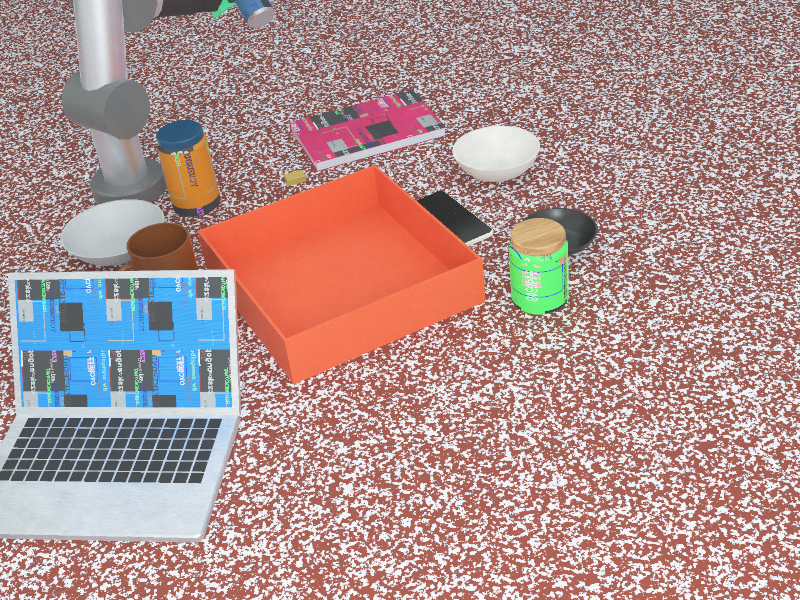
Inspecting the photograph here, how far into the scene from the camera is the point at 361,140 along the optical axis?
2008 millimetres

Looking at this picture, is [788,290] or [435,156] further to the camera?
[435,156]

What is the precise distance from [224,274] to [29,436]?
32.9 centimetres

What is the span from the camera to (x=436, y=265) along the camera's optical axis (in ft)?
5.644

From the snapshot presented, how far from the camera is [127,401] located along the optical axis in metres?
1.510

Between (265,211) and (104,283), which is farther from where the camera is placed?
(265,211)

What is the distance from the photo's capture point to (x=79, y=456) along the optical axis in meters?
1.459

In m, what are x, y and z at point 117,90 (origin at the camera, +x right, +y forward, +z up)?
(-0.443, 1.823, 0.329)

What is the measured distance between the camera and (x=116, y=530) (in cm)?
135.3

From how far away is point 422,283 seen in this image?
1.569 metres

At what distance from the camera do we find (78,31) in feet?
5.913

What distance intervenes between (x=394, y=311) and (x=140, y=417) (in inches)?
14.23

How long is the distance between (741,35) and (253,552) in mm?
1448

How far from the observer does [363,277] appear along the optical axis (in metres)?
1.715

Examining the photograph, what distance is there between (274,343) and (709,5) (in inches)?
50.63

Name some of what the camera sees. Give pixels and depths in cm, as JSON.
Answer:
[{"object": "bin", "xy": [342, 270], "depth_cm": 173.4}, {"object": "phone", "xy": [456, 217], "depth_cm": 180.6}]

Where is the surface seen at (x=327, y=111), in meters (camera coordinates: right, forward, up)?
(-0.134, 2.141, 0.347)

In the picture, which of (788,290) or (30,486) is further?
(788,290)
